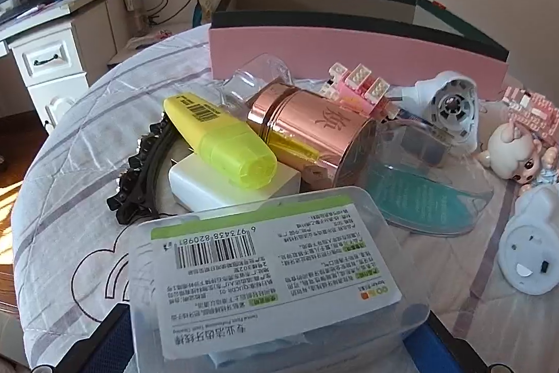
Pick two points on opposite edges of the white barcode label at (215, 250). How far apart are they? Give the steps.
Physical size: about 2.4 cm
Edge pixels: (176, 257), (252, 244)
Size in the image = sqrt((252 - 176)^2 + (257 - 244)^2) = 77 px
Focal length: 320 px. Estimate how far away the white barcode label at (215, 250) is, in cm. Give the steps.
Depth = focal length * physical size / size in the image = 320 * 2.4 / 77 = 10.0 cm
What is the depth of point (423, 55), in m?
0.220
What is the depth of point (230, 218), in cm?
10.1
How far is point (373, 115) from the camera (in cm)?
14.5
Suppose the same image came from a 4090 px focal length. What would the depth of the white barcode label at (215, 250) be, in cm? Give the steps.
Depth = focal length * physical size / size in the image = 4090 * 2.4 / 77 = 127.5 cm
